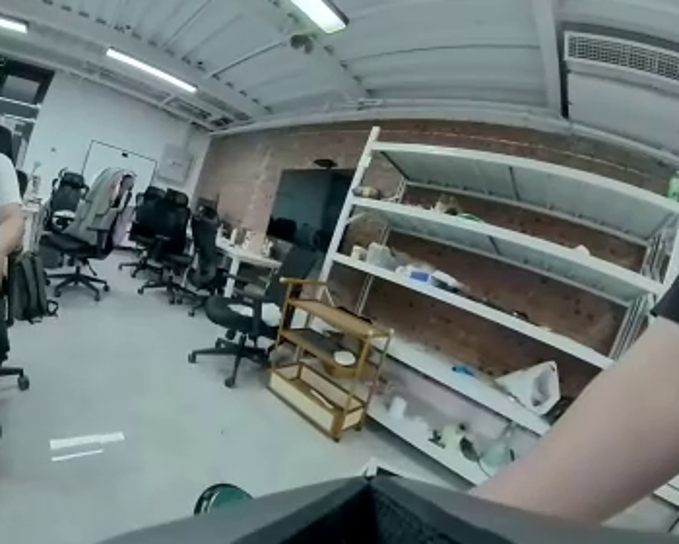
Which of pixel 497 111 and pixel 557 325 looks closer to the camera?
pixel 557 325

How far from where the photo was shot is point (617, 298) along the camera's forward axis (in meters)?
1.41

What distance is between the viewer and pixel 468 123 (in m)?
2.38

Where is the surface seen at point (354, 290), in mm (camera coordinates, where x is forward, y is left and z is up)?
(2680, -131, -165)

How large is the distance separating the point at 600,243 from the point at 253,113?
4.70m

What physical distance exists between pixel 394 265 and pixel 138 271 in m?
3.56

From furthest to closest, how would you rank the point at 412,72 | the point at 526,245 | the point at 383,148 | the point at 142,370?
the point at 412,72
the point at 383,148
the point at 142,370
the point at 526,245

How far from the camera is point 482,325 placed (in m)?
1.99

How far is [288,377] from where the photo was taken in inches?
77.88

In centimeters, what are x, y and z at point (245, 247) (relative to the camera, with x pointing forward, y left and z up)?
(363.9, 116.1, 31.8)

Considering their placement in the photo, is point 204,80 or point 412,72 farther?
point 204,80

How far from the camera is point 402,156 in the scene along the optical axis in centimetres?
208.5

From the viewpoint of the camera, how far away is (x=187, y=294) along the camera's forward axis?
3339 mm

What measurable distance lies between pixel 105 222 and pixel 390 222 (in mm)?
2588

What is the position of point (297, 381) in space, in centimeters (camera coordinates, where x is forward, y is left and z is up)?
(196.5, 30.6, -76.5)

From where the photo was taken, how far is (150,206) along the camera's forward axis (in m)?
3.43

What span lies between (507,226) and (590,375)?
47.58 inches

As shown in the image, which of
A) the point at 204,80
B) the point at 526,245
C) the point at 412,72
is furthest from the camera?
the point at 204,80

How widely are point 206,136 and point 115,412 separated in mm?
5398

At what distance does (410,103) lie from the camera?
2.71 m

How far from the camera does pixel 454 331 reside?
6.898 ft

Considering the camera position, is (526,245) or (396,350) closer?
(526,245)

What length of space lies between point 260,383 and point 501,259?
1954 mm
